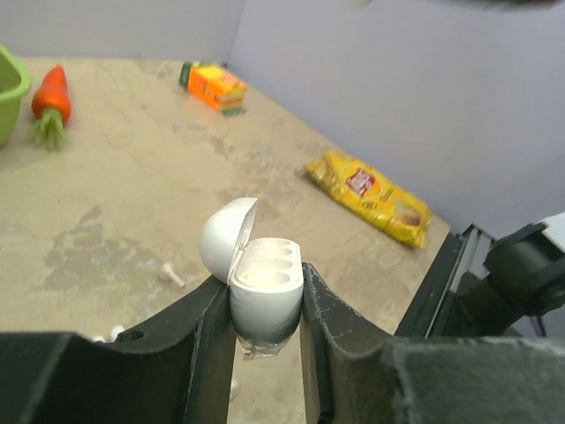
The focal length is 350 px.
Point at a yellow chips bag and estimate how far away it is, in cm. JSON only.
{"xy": [354, 185], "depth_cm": 62.2}
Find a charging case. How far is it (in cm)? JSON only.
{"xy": [259, 268], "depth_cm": 11.7}
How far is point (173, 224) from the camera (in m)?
0.41
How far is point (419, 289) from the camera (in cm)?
50.2
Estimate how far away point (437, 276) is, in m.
0.54
